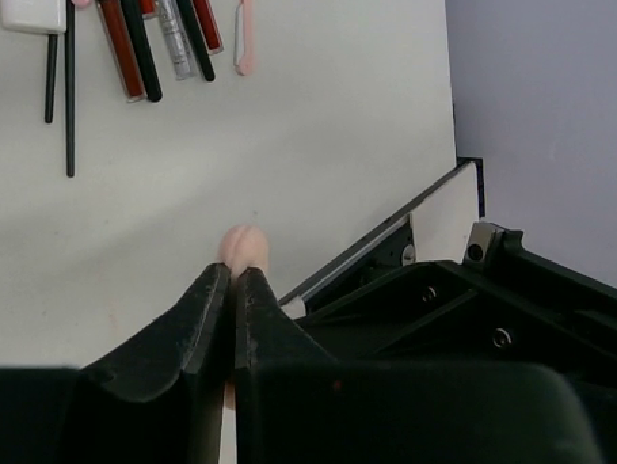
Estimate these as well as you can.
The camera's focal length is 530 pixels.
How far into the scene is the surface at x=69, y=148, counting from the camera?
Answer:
12.4 inches
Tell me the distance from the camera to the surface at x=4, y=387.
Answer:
1.2 inches
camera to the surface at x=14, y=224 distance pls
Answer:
11.7 inches
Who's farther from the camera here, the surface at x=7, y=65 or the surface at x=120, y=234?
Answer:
the surface at x=120, y=234
